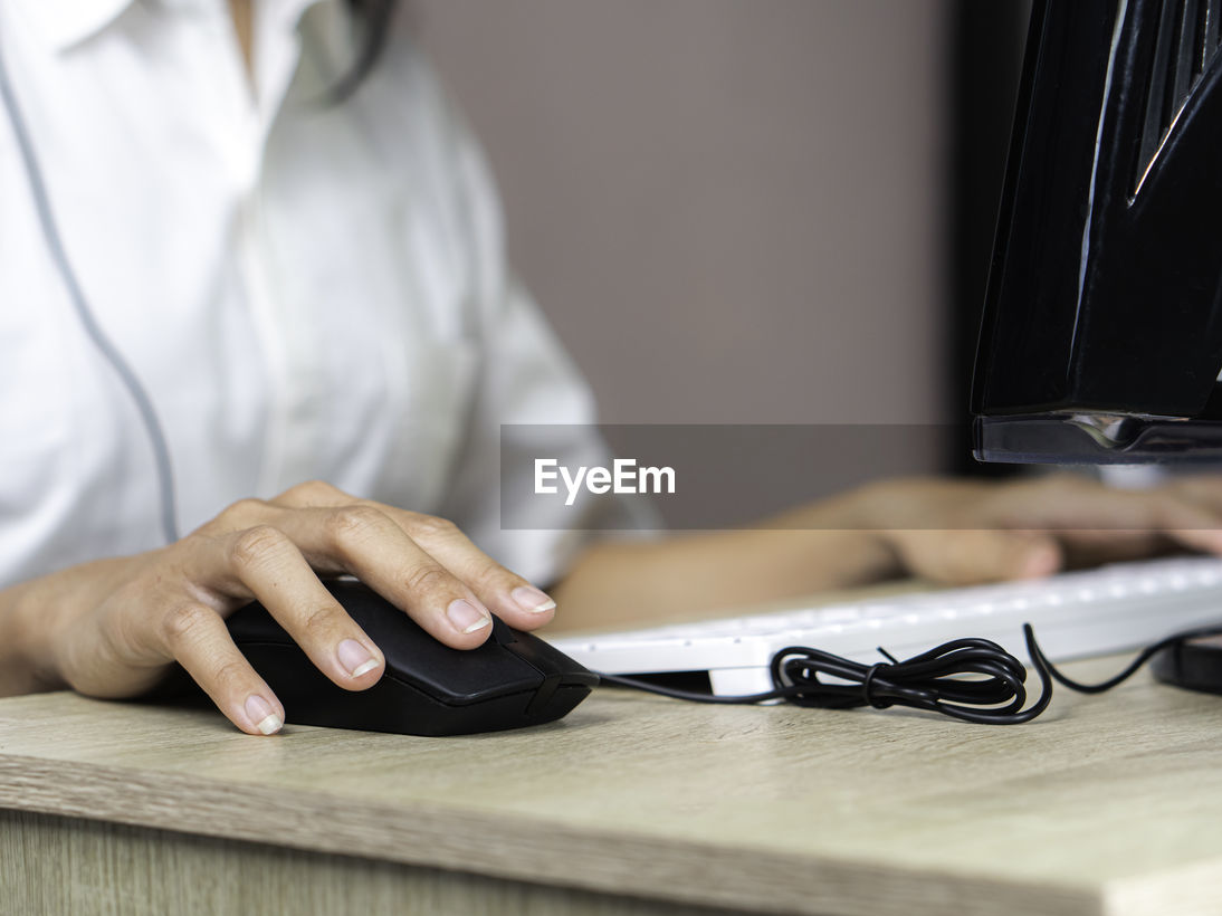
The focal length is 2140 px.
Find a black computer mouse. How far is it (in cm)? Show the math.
Location: (414, 674)
Endpoints: (244, 654), (590, 692)
Span in pixels = √((590 − 244)² + (692 − 654)²) = 348 px
Actual span ≈ 10.7 cm
Distance from the camera = focal length × actual span / span in pixels = 2140 × 10.7 / 348 = 65.8 cm
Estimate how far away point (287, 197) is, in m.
1.021
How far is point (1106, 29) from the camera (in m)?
0.666
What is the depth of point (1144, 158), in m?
0.665
